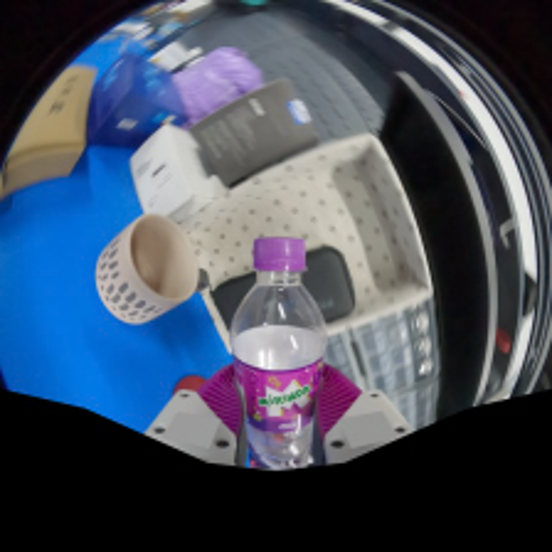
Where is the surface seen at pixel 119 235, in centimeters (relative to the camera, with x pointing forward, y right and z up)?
(16.9, -15.6, 4.0)

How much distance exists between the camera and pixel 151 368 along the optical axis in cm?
21.0

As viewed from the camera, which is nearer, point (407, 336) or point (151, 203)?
point (151, 203)

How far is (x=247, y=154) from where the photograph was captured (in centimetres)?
32.9

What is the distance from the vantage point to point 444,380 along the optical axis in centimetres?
46.6

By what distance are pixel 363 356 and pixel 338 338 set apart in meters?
0.071

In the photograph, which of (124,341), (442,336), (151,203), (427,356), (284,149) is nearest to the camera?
(124,341)

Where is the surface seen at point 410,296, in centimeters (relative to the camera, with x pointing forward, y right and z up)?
(27.3, 19.7, -3.2)

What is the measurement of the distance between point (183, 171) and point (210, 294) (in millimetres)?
207

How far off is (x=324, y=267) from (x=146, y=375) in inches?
10.60

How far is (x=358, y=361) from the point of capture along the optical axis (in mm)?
414

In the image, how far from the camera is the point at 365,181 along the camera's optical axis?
1.051ft

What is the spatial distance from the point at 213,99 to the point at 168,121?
4.05 inches

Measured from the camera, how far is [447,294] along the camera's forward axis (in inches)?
15.39

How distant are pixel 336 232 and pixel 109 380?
1.273ft

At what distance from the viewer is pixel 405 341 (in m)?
0.378

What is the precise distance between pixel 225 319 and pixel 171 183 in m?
0.236

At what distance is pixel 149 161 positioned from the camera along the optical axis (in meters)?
0.258

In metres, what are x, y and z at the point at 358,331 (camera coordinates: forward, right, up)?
(0.400, 0.163, -0.112)

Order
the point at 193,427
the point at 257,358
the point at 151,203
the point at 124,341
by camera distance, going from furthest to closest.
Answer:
the point at 151,203
the point at 124,341
the point at 257,358
the point at 193,427

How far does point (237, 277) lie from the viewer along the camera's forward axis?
34.4 centimetres

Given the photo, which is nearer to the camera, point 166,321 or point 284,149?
point 166,321
